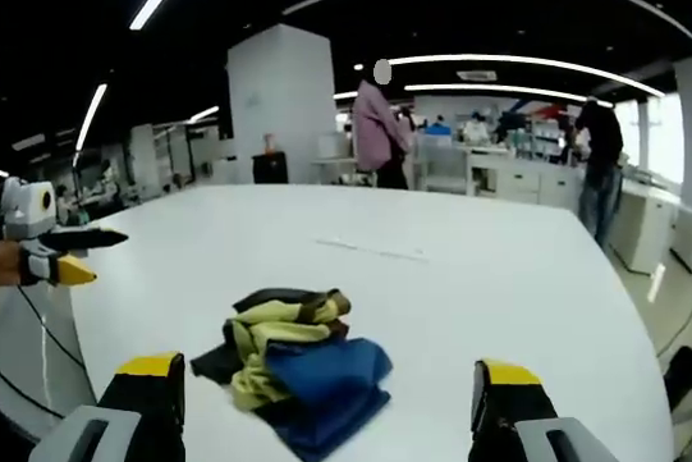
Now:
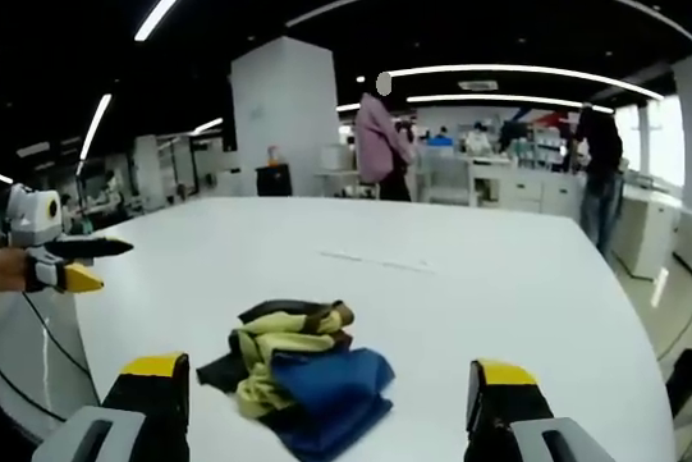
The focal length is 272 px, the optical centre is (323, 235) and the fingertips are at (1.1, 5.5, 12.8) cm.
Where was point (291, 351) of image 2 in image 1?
[286, 341]
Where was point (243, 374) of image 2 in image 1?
[238, 365]
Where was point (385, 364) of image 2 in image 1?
[383, 354]
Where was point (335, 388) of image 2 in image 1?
[332, 380]
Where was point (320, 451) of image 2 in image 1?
[316, 445]
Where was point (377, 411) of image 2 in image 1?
[375, 403]
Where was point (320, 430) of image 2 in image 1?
[316, 424]
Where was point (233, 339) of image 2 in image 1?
[227, 329]
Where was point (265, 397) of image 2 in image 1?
[260, 389]
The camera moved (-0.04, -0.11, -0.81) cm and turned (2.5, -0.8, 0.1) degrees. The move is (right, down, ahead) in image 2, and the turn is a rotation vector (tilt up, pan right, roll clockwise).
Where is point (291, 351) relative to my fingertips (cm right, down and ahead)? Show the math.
Same point in image 1: (286, 341)
Lens distortion: small
Without the rotation = (286, 341) rotated by (-2.5, 0.8, -0.1) degrees = (289, 355)
Disparity in y = 355 - 351 = 4 px, too small to triangulate
Depth by eye ≈ 25.7 cm
Right of the camera ≈ -3.3 cm
Down from the camera ≈ 11.8 cm
Offset = (right, down, depth) - fingertips = (-3.3, 11.8, 25.7) - (1.1, 5.5, 12.8) = (-4.4, 6.3, 12.9) cm
Between the fingers? no
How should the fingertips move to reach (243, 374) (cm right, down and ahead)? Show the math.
Same point in image 1: (238, 365)
Lens distortion: too large to triangulate
Depth by eye ≈ 29.0 cm
Right of the camera ≈ -9.7 cm
Down from the camera ≈ 16.9 cm
Offset = (right, down, depth) - fingertips = (-9.7, 16.9, 29.0) - (1.1, 5.5, 12.8) = (-10.8, 11.4, 16.2) cm
Between the fingers? no
